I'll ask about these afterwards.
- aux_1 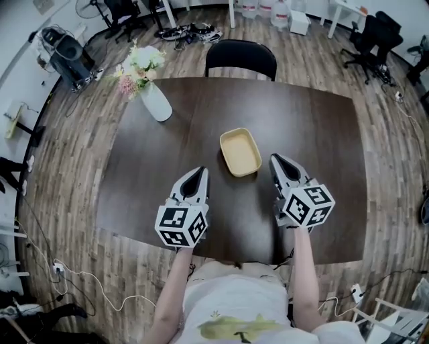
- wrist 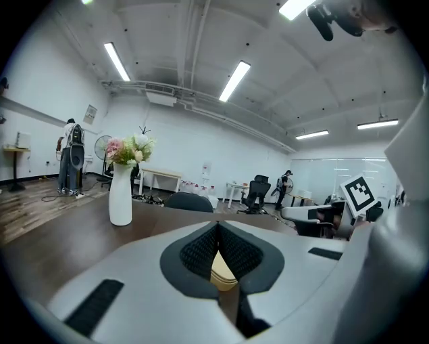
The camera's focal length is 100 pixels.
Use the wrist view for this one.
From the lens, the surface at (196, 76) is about 2.1 m away.
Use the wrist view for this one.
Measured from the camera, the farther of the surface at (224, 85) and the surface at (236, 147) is the surface at (236, 147).
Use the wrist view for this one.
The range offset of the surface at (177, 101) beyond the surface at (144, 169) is 0.4 m.
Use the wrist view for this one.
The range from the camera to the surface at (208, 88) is 2.6 m.
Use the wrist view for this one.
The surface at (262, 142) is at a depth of 3.9 m.
